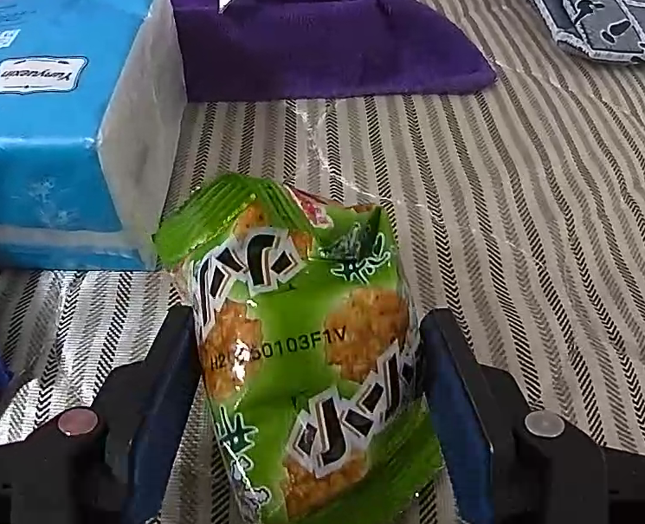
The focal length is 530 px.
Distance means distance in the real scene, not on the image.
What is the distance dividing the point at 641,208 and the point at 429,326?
0.118 m

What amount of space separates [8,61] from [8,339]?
0.078 metres

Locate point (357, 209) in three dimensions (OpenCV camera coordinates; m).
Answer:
(0.007, -0.011, 0.111)

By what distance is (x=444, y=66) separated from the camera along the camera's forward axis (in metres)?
0.205

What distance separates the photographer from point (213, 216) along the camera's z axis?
0.333ft

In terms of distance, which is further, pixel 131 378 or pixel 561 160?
pixel 561 160

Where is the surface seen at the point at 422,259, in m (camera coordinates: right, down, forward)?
(0.030, 0.000, 0.158)

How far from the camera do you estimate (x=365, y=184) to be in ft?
0.579

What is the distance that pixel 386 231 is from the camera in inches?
4.32

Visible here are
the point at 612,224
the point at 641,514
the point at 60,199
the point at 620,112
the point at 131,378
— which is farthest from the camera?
the point at 620,112

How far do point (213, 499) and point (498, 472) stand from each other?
0.228 feet

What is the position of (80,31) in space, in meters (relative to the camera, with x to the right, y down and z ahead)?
(-0.068, -0.063, 0.128)

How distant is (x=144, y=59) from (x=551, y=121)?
158 millimetres

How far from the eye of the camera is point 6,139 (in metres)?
0.106

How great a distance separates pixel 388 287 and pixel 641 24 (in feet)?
0.733

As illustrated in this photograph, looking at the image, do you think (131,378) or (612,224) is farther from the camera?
(612,224)

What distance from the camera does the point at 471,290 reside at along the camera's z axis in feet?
0.498

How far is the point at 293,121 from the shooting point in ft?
0.638

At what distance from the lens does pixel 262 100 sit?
0.202 meters

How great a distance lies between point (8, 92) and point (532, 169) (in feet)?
0.562

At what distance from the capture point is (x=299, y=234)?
0.100 meters

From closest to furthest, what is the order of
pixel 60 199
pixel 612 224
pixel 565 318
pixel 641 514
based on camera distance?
pixel 641 514
pixel 60 199
pixel 565 318
pixel 612 224

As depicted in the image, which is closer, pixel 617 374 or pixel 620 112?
pixel 617 374
